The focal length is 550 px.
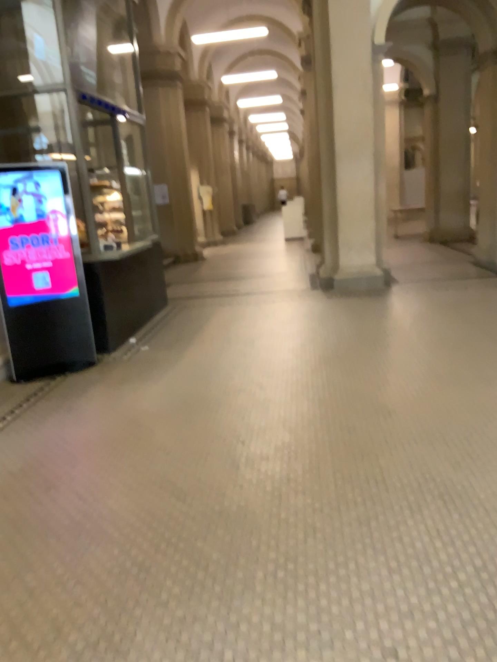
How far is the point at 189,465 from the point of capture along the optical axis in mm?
3080

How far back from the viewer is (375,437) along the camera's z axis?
322 cm

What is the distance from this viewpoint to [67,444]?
348 cm

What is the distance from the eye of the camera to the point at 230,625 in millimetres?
1899

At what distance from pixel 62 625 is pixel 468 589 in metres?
1.45

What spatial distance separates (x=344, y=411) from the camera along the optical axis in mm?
3621

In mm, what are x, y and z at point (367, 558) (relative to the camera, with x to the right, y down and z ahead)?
(464, 904, 2178)

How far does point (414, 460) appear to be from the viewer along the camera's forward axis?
2.91 meters

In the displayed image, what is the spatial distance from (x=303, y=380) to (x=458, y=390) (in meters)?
1.12

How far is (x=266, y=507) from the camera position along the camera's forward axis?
2609 millimetres

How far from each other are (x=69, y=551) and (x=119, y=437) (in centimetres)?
117

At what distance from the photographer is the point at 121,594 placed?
2.10 metres

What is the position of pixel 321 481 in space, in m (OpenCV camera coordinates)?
(0.36, 0.77, 2.79)

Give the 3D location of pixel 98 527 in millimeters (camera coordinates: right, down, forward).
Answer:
(-696, 914, 2549)

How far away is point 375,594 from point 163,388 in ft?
8.79

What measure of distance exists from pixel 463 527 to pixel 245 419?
1628mm

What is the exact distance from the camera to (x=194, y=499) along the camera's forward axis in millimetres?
2732
